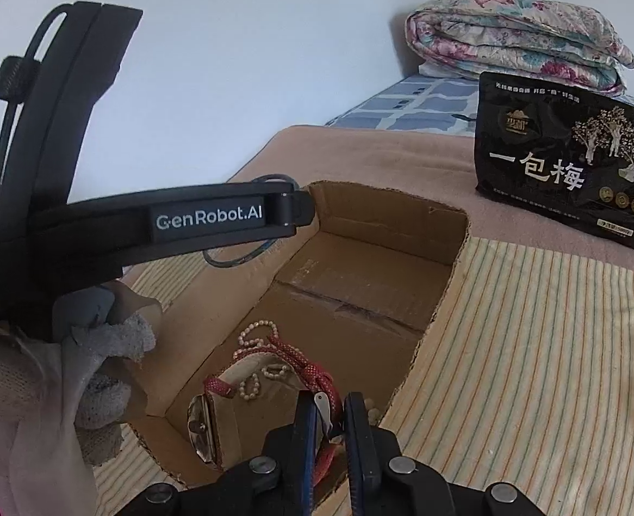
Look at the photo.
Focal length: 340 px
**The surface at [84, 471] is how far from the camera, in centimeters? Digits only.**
8.8

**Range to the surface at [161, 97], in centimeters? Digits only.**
41.9

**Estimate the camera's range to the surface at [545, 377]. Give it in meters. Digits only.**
0.182

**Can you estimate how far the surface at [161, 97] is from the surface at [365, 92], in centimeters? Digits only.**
61.3

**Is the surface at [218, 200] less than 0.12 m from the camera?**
yep

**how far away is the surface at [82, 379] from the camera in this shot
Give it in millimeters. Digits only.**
91

